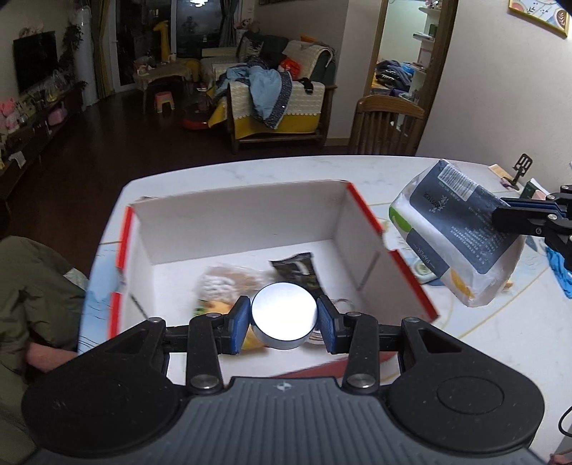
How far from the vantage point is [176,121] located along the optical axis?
2.47 meters

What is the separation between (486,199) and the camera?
0.14 metres

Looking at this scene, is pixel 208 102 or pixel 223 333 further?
pixel 208 102

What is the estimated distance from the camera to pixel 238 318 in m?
0.12

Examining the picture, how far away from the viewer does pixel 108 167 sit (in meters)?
1.82

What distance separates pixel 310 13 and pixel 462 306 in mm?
2736

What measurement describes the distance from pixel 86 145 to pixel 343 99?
254.0cm

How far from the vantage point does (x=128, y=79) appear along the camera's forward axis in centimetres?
337.6

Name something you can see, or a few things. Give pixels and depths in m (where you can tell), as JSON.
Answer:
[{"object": "dark snack wrapper", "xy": [298, 270], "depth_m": 0.331}, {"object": "open red-and-white cardboard box", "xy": [247, 221], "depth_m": 0.348}, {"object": "wooden chair", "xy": [388, 124]}, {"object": "white marble-look table", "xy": [271, 168], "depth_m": 0.552}, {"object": "round silver metal tin", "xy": [284, 314], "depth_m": 0.141}]

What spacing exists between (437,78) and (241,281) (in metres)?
3.03

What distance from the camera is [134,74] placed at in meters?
2.58

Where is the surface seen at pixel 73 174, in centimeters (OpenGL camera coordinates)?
(-180.7, 55.8, -173.6)

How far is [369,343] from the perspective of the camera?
81 millimetres

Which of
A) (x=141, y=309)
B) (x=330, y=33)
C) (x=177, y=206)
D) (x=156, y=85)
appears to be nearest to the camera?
(x=141, y=309)

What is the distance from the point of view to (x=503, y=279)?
0.13m

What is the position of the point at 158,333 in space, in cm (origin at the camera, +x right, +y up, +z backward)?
(-4.3, -3.3, -8.2)

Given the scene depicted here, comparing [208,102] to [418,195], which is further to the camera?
[208,102]

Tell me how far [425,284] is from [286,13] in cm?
334.1
